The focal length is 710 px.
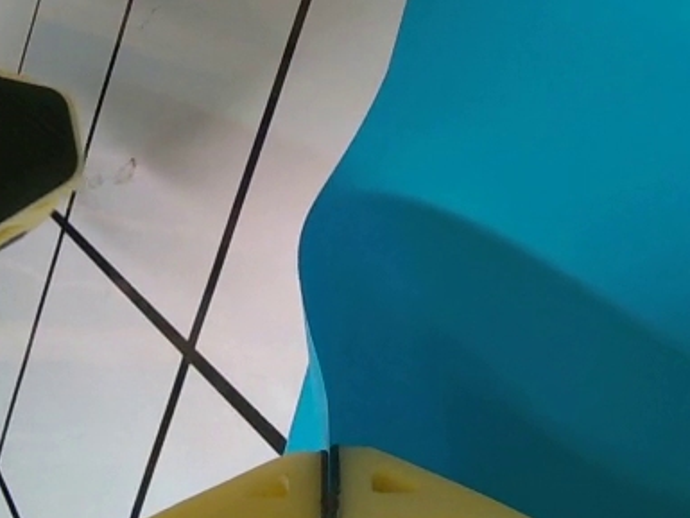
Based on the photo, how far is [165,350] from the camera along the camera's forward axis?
0.624 ft

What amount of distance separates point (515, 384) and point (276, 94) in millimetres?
94

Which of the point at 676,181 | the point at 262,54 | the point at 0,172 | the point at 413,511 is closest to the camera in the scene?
the point at 413,511

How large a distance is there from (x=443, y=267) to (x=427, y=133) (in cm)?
2.6

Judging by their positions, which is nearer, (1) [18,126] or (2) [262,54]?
(1) [18,126]

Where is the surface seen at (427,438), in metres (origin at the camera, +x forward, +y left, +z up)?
(0.116, -0.013, -0.029)

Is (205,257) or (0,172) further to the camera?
(205,257)

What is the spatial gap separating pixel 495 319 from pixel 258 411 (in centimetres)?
6.6

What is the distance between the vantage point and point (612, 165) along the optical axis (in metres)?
0.104

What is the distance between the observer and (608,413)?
0.100m

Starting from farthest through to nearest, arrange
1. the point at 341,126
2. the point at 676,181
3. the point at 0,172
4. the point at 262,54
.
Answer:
1. the point at 262,54
2. the point at 341,126
3. the point at 0,172
4. the point at 676,181

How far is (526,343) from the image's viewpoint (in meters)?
0.110

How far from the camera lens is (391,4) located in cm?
14.4

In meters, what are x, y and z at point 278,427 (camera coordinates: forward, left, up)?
(0.154, 0.014, -0.036)

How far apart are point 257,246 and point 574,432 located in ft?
0.289

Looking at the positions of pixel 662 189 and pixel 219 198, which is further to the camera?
pixel 219 198

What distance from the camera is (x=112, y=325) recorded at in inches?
8.45

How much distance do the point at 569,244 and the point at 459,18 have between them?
4.9 centimetres

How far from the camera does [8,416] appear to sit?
26.9cm

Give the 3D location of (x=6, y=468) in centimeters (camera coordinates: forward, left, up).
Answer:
(26.3, 12.7, -7.9)

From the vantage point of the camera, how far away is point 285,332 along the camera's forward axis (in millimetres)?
155

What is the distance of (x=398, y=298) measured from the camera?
0.127 meters

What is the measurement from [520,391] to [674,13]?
5.9 cm
